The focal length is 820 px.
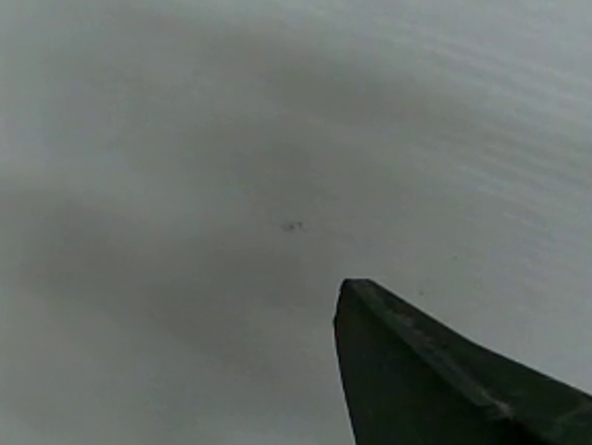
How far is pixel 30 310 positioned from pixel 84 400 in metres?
0.035

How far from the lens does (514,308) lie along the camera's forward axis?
0.735 ft

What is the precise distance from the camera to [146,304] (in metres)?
0.239

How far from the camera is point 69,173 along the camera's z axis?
224 millimetres

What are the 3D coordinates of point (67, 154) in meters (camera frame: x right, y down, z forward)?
(-0.064, -0.019, 0.222)

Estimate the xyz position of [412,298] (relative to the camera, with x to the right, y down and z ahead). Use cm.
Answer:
(3.0, 2.0, 22.7)

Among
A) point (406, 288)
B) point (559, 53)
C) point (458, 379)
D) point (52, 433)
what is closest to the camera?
point (458, 379)

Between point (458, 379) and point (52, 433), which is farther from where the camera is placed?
point (52, 433)

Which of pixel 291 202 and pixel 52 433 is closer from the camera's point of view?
pixel 291 202

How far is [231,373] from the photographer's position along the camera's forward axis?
0.802 ft

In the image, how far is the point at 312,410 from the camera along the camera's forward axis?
24.6cm

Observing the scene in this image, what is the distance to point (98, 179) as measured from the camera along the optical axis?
8.82 inches

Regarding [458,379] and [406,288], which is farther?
[406,288]

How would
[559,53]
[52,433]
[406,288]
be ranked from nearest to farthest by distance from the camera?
[559,53] → [406,288] → [52,433]

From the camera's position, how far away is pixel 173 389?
250mm

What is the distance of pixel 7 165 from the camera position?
22.6 centimetres

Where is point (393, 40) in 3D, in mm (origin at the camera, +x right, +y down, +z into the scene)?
(22, -43, 199)

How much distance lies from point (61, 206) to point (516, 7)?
12.9cm

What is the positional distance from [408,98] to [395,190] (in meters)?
0.024

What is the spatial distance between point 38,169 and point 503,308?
0.429 feet

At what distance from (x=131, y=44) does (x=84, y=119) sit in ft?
0.085

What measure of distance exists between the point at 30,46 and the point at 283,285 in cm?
9.5

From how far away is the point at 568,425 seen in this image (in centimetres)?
8.6
